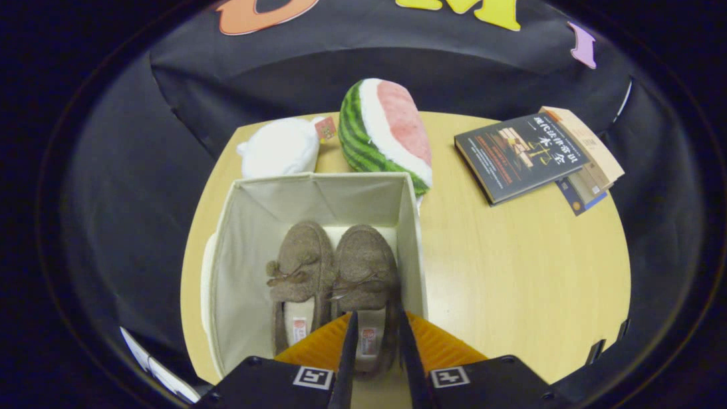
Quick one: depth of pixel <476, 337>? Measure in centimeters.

Looks like 23.2 cm.

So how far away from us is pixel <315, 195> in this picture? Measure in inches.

About 9.8 in from the camera.

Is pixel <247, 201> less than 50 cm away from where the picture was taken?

yes

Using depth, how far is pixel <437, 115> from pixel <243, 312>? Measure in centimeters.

Somewhere around 62.9 cm.

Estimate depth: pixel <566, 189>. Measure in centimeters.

About 33.4 cm.

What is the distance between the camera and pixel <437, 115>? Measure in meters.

Its depth is about 0.508 m.

